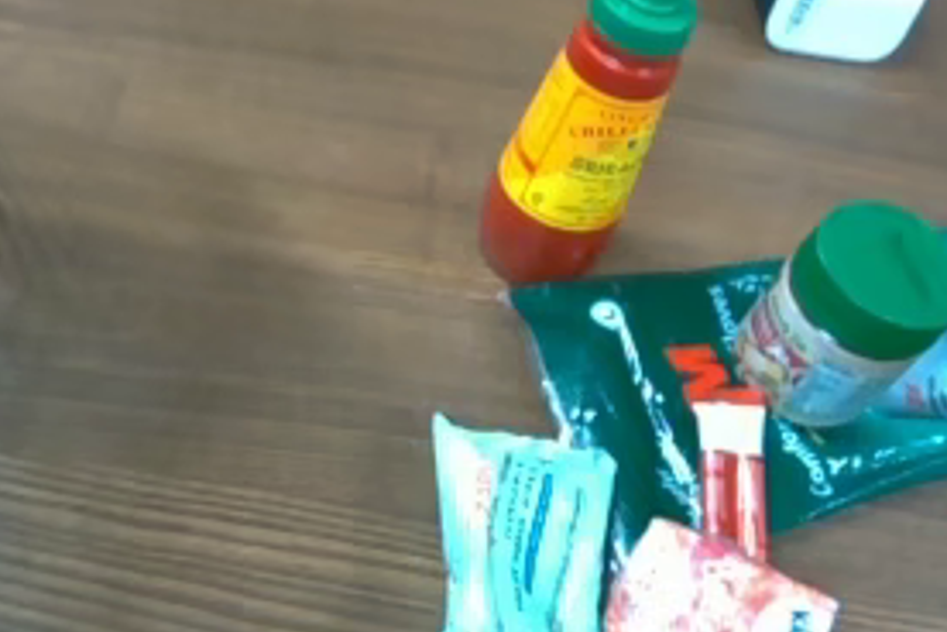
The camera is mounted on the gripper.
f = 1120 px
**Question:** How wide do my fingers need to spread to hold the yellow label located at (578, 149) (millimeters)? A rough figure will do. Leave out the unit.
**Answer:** 54

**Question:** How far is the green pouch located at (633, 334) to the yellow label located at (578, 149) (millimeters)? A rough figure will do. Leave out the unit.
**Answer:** 94

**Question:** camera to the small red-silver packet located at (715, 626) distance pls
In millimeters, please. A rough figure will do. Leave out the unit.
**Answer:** 404

